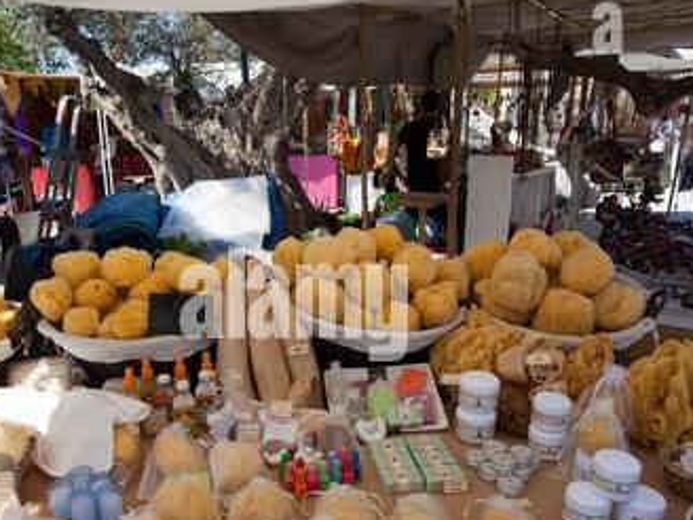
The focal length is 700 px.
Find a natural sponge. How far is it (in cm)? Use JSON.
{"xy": [677, 396], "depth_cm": 147.2}
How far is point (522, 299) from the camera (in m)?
1.749
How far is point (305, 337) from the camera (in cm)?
177.7
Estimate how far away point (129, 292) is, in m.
1.911
